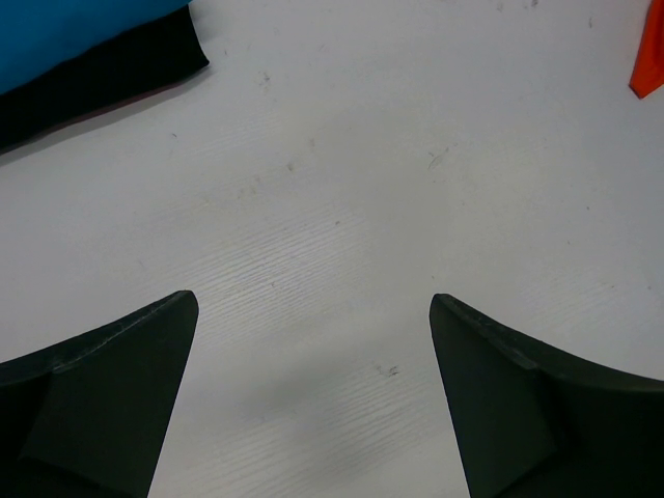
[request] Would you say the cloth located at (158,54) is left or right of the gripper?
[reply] left
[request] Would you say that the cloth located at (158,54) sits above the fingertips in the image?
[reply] yes
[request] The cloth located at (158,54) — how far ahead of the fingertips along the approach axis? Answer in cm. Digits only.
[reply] 24.1
